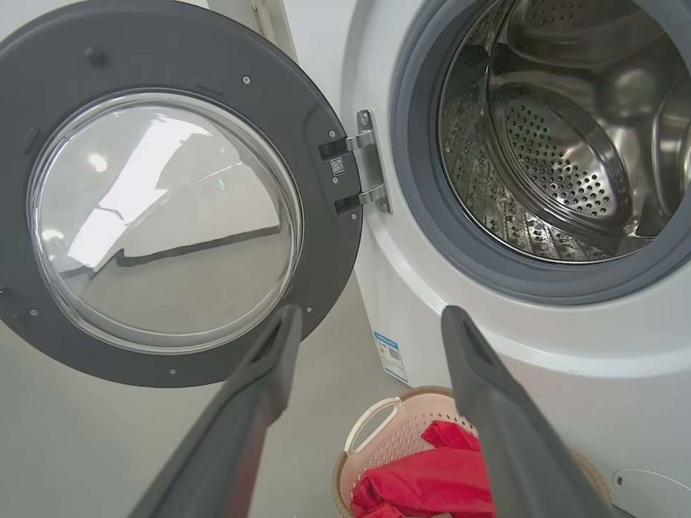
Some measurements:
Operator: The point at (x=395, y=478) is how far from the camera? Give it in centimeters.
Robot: Around 39.8cm.
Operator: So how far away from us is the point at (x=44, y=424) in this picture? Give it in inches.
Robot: Roughly 30.3in from the viewpoint.
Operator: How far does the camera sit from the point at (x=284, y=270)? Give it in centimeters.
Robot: Around 42.5cm.
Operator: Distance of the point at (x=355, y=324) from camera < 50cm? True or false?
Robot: False
